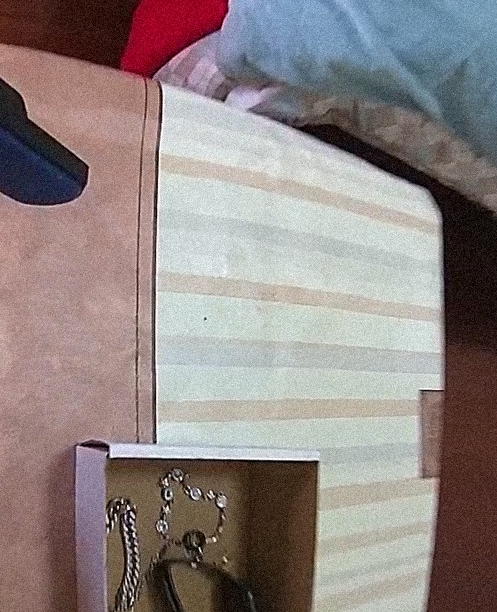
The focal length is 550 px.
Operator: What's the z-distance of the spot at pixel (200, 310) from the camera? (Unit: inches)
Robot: 13.7 inches
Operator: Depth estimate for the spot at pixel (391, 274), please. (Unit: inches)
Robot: 17.6 inches
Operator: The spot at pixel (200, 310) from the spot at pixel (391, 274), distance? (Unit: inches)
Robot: 7.1 inches
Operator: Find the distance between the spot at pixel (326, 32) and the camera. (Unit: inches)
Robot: 15.0 inches
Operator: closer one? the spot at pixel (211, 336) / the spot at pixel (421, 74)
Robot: the spot at pixel (211, 336)
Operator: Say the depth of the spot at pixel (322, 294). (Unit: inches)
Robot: 15.9 inches
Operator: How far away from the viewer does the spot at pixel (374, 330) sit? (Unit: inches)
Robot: 16.7 inches
